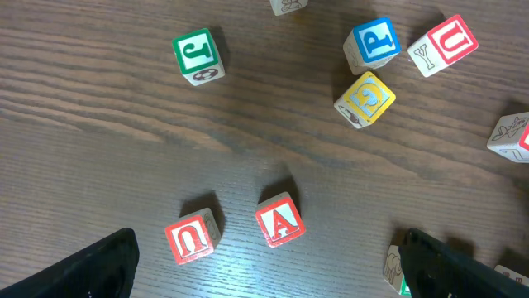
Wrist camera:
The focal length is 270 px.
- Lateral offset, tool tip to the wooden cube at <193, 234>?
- left by 0.053 m
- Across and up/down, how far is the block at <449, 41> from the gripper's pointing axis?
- right by 0.138 m, then up by 0.057 m
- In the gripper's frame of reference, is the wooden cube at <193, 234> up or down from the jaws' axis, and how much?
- down by 0.072 m
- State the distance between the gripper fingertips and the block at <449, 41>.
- roughly 0.209 m
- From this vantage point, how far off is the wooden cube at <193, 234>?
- roughly 0.199 m
